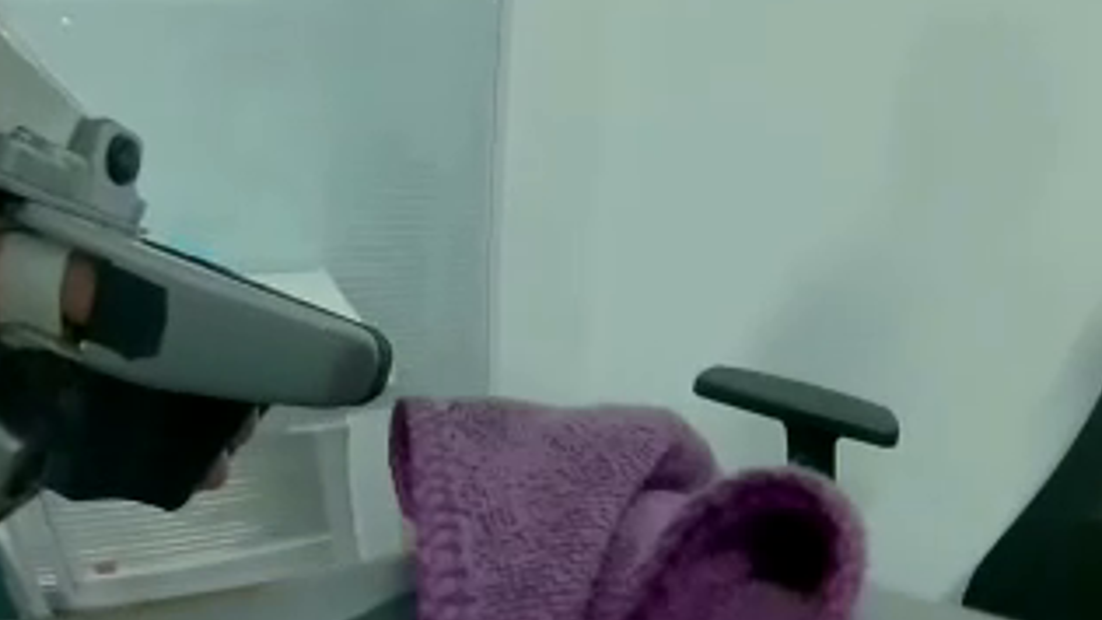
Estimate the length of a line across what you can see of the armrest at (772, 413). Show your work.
Real span ≈ 22.2 cm
Edge pixels: (693, 387), (875, 448)
Span in pixels = √((875 - 693)² + (448 - 387)²) = 192 px
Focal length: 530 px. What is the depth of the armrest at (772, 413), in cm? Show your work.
Distance from the camera = focal length × real span / span in pixels = 530 × 22.2 / 192 = 61.3 cm
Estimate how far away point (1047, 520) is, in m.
0.391
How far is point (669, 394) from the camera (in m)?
1.157
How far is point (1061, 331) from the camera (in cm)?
53.5
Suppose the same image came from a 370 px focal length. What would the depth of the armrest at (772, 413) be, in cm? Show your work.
Distance from the camera = focal length × real span / span in pixels = 370 × 22.2 / 192 = 42.8 cm
